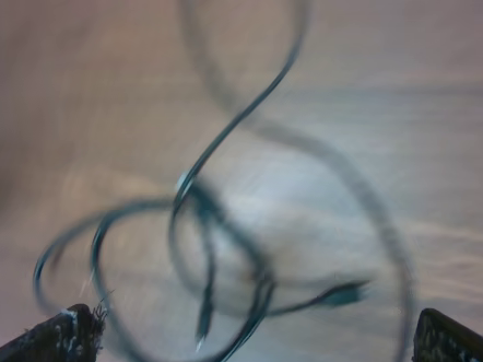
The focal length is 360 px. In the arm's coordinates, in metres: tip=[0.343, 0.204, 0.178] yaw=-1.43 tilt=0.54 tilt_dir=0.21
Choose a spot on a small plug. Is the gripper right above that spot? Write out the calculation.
Small plug: at (345, 294)
Going straight down, the gripper lands at: (271, 264)
Offset right in the image ≈ 0.057 m
Offset up in the image ≈ -0.022 m
Image right, in the arm's axes = (cos(yaw), sin(yaw)) = (cos(-1.43), sin(-1.43)) = (0.140, -0.990)
Image up, in the arm's axes = (-sin(yaw), cos(yaw)) = (0.990, 0.140)
Move = offset right · image right + offset up · image up = 0.057 · (0.140, -0.990) + (-0.022) · (0.990, 0.140) = (-0.014, -0.060) m
New position = tip + move = (0.343, 0.204) + (-0.014, -0.060) = (0.329, 0.144) m
Length of the move = √((-0.014)² + (-0.060)²) = 0.062 m
Lined up (within 0.02 m)? 0.062 ≥ 0.02, so no
